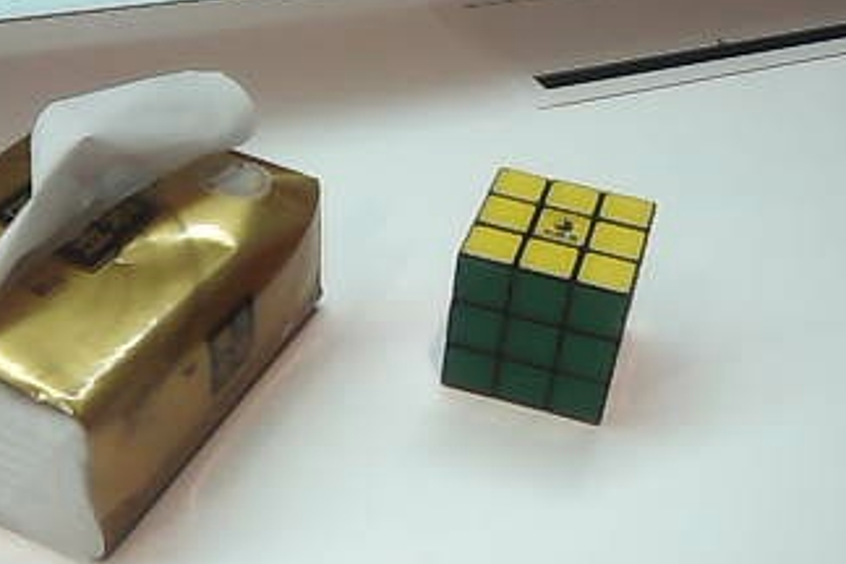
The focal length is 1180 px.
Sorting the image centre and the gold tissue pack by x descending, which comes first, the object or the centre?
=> the centre
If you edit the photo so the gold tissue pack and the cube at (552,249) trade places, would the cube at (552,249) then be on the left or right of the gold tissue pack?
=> left
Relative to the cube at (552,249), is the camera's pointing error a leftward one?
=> yes
